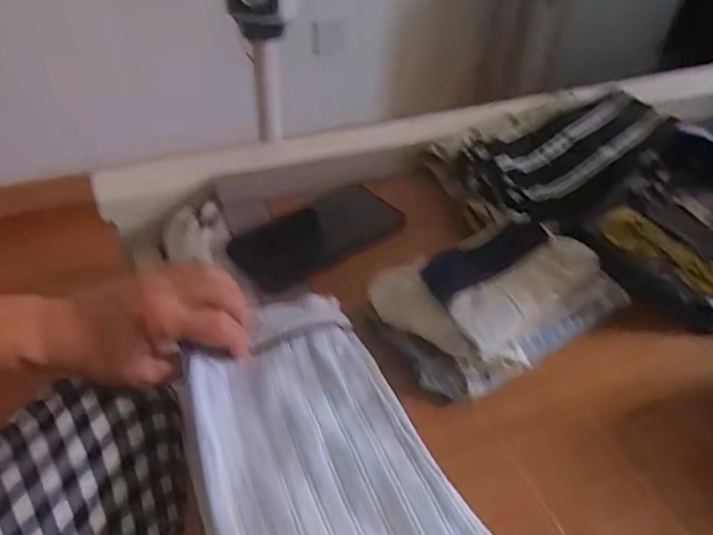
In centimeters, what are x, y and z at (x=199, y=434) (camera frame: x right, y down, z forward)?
(-10.1, 10.8, 38.5)

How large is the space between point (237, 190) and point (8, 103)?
47.3 centimetres

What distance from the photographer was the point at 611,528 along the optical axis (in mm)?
381

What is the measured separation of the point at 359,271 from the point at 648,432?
268 mm

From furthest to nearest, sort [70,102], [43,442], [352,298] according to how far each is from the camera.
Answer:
[70,102], [352,298], [43,442]

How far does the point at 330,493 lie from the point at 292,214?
0.973ft

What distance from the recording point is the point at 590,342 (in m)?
0.493

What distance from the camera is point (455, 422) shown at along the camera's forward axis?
42.0 cm

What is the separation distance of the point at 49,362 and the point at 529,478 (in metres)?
0.321

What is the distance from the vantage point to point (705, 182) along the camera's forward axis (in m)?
0.436

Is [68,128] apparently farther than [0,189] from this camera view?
No

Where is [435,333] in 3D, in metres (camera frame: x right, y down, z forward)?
(0.058, 0.048, 0.436)

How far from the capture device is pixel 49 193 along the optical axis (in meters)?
1.160

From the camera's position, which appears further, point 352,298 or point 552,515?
point 352,298

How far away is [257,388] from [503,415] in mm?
175

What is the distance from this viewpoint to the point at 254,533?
35.2 cm

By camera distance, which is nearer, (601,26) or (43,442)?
(43,442)

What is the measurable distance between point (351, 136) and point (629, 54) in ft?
3.195

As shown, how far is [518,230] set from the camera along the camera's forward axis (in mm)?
496

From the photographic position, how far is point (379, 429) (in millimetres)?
400

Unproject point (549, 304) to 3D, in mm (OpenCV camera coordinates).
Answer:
(150, 29, 465)

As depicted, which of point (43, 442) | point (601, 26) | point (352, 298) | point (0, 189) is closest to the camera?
point (43, 442)

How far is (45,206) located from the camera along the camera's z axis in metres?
1.170
